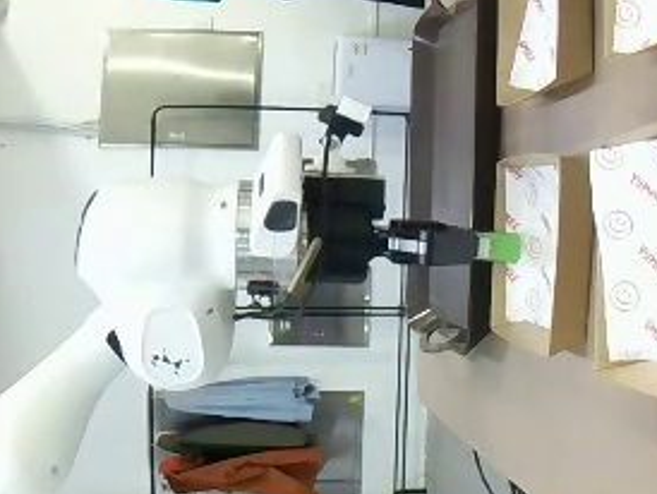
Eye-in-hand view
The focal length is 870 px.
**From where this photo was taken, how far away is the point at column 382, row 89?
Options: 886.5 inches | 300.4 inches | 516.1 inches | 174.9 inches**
174.9 inches

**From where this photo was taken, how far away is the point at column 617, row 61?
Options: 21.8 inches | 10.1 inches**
21.8 inches

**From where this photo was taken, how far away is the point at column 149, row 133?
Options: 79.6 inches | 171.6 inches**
171.6 inches

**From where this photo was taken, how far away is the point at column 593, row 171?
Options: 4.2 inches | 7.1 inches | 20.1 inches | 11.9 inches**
20.1 inches

